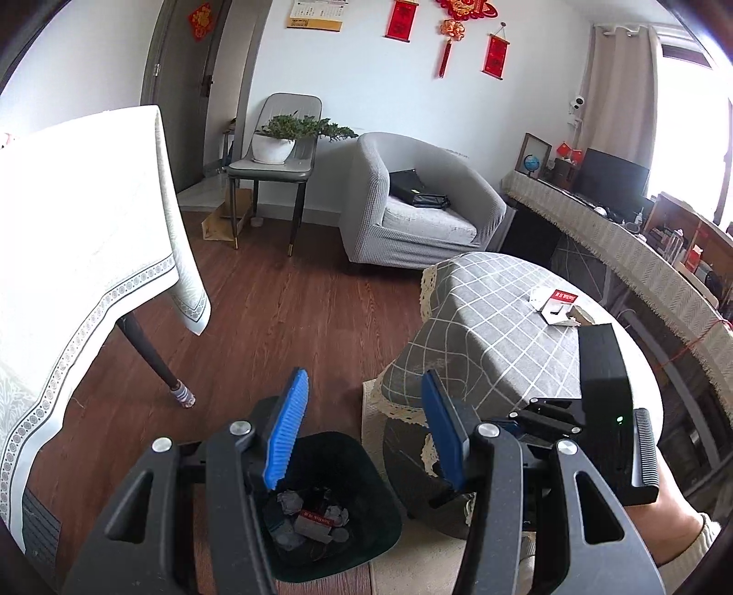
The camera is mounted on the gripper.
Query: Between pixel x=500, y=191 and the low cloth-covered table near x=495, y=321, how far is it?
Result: Approximately 5.7 feet
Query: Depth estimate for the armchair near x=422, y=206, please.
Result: Approximately 4.3 feet
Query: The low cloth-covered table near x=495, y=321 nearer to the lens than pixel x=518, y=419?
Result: No
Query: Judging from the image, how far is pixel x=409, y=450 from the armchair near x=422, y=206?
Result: Approximately 3.6 feet
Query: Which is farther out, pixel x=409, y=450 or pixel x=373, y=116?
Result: Pixel x=373, y=116
